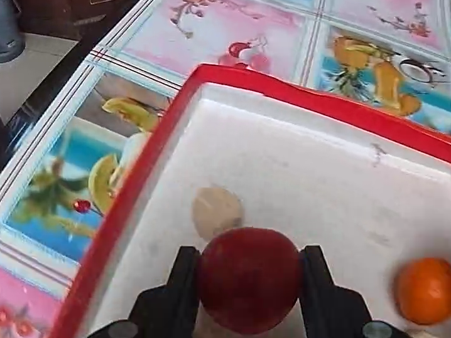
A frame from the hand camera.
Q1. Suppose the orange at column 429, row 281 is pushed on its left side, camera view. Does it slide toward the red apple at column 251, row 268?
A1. No

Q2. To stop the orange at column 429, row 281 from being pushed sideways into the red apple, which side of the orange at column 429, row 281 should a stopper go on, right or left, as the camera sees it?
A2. Left

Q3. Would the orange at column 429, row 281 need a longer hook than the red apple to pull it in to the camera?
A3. Yes

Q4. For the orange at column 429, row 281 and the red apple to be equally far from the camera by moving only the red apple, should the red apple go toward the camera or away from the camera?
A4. Away from the camera

